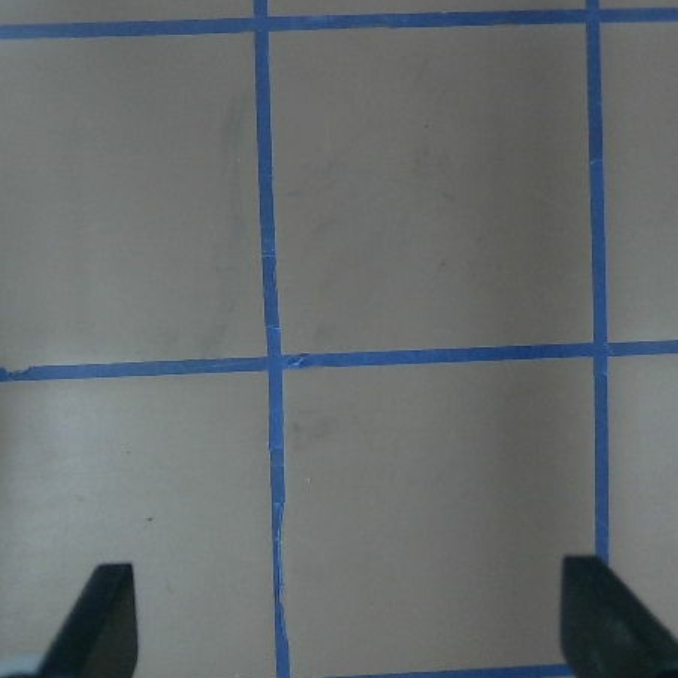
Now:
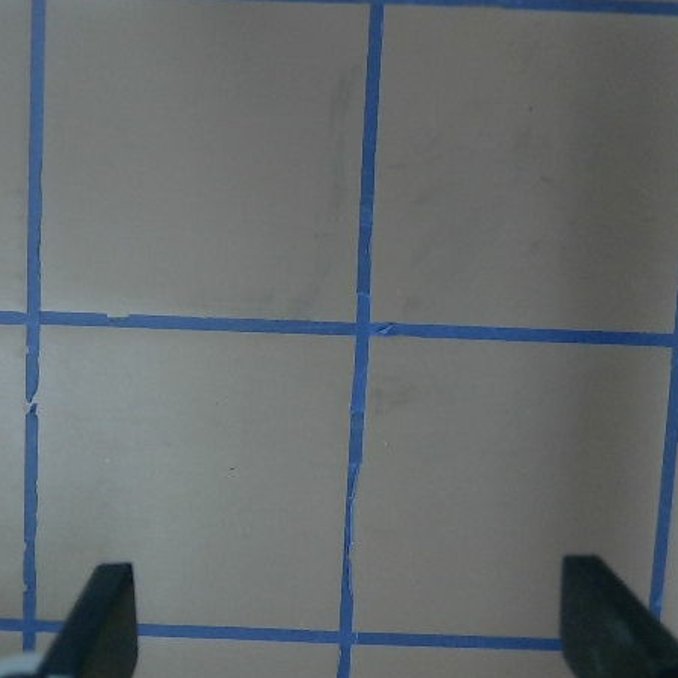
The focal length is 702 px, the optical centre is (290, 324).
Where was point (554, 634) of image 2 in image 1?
[500, 665]
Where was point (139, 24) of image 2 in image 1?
[17, 67]
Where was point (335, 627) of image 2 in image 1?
[272, 676]
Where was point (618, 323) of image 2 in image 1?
[535, 337]
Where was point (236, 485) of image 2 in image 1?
[155, 537]
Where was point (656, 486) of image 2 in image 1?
[589, 502]
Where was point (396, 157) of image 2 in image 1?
[293, 185]
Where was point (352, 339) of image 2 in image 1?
[265, 373]
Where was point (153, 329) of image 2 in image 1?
[55, 381]
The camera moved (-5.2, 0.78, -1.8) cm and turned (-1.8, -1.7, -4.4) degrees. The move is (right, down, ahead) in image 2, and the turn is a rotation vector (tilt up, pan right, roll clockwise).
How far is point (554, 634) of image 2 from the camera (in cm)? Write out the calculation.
Same point in image 1: (500, 665)
Lens distortion: small
Corrected for the turn = (500, 665) rotated by (1.8, 1.7, 4.4) degrees = (494, 657)
Disparity in x = 494 - 554 = -60 px
Pixels from centre = 494 - 290 = 204 px
Depth = (focal length * move right - pixels from centre * move ahead) / disparity = (702 * (-5.2) - 204 * (-1.8)) / (-60) = (-3650.4 - (-367.2)) / (-60) = -3283.2 / (-60) = 54.7 cm
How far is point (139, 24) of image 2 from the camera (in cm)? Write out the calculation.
Same point in image 1: (17, 67)
Lens distortion: small
Corrected for the turn = (17, 67) rotated by (1.8, 1.7, 4.4) degrees = (59, 25)
Disparity in x = 59 - 139 = -80 px
Pixels from centre = 59 - 290 = -231 px
Depth = (focal length * move right - pixels from centre * move ahead) / disparity = (702 * (-5.2) - (-231) * (-1.8)) / (-80) = (-3650.4 - 415.8) / (-80) = -4066.2 / (-80) = 50.8 cm
